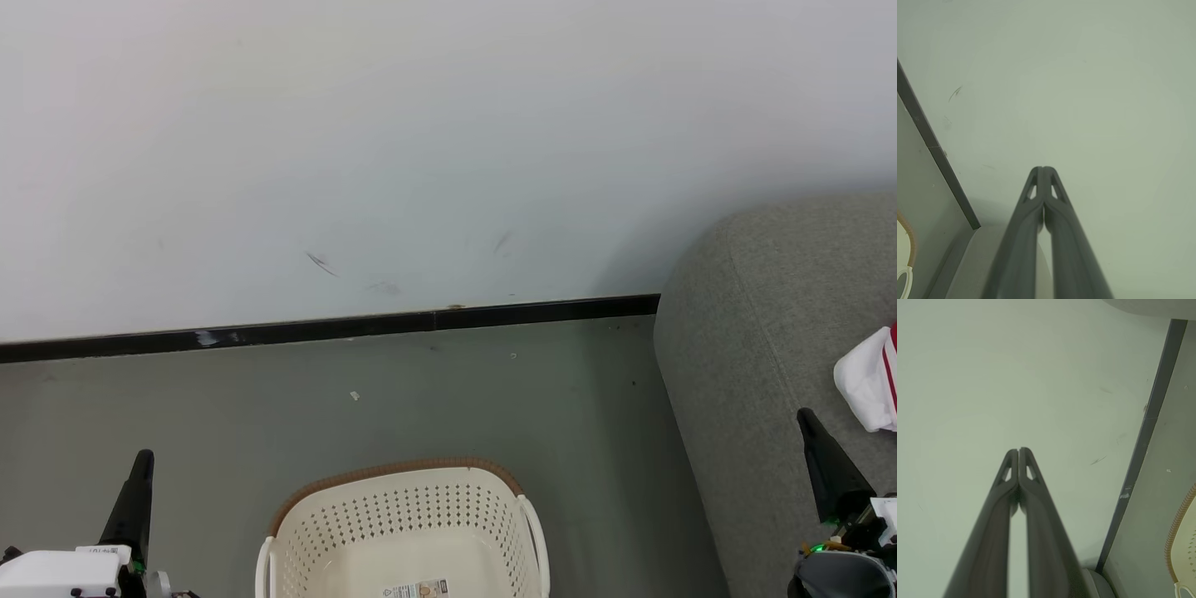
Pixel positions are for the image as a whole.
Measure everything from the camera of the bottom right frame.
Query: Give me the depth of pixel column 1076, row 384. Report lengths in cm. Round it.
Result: 47 cm or so.
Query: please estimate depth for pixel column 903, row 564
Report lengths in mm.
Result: I'd say 545 mm.
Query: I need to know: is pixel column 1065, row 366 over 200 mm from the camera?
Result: Yes
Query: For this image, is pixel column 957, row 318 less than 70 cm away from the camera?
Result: Yes
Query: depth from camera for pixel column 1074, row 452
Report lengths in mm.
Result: 567 mm from the camera.
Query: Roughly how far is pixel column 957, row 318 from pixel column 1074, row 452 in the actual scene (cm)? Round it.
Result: approx 40 cm
